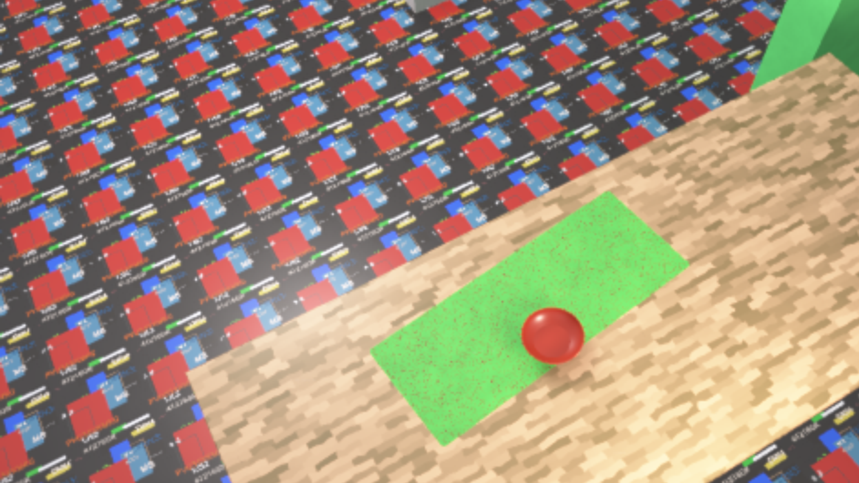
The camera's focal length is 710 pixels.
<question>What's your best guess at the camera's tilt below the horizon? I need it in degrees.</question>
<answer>55</answer>
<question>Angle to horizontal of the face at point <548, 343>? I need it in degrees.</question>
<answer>1</answer>
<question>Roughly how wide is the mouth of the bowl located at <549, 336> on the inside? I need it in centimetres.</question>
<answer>9.8</answer>
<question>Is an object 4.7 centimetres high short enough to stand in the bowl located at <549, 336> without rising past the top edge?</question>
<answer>No</answer>
